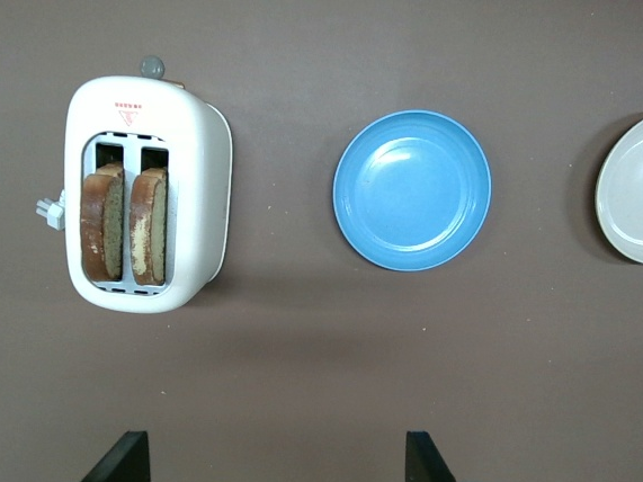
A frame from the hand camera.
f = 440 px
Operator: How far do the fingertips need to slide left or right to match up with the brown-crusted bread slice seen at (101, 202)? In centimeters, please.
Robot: left: 16.3 cm
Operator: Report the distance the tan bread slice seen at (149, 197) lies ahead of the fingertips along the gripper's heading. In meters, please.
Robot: 0.210 m
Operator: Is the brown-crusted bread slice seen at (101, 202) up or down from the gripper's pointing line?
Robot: up
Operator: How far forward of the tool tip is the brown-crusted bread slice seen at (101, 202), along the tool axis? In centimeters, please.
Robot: 21.1 cm
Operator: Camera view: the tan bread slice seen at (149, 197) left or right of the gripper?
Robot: left
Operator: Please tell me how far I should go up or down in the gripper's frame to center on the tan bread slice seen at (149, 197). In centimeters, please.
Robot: up: 10.9 cm
